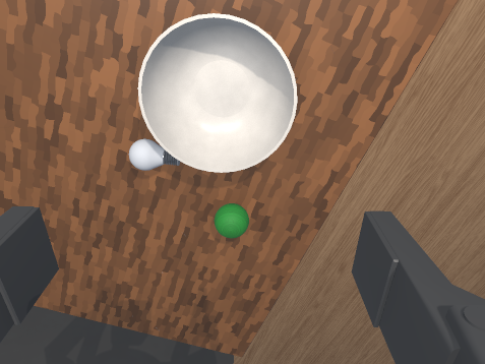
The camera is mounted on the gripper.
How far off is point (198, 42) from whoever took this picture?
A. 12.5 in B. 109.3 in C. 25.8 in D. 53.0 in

A.

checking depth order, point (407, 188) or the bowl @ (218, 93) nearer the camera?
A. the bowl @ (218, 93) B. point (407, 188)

A.

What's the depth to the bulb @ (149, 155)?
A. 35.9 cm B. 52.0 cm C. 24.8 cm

A.

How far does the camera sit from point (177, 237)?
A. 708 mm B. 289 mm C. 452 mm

C.

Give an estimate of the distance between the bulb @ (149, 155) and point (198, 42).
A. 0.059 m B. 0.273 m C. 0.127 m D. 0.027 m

C.

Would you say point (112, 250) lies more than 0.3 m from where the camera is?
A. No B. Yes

B.

